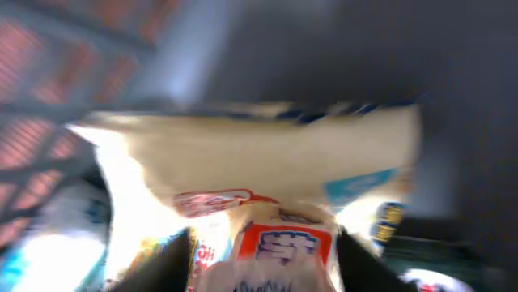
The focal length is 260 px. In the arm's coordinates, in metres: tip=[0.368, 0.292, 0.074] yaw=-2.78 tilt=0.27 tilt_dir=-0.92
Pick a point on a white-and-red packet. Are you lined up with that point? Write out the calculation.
White-and-red packet: pixel (259, 162)
Spot straight below the gripper: (266, 193)
Error right in the image ≈ -0.002 m
Error up in the image ≈ 0.024 m
Image right, in the arm's axes = (cos(yaw), sin(yaw)) = (cos(-2.78), sin(-2.78)) = (-0.935, -0.354)
Image up, in the arm's axes = (-sin(yaw), cos(yaw)) = (0.354, -0.935)
Move = error right × image right + error up × image up = -0.002 × (-0.935, -0.354) + 0.024 × (0.354, -0.935) = (0.010, -0.022) m
New position = tip + move = (0.368, 0.292) + (0.010, -0.022) = (0.378, 0.270) m
Distance to move = √(0.010² + (-0.022)²) = 0.024 m
Lined up (within 0.02 m)? 0.024 ≥ 0.02, so no
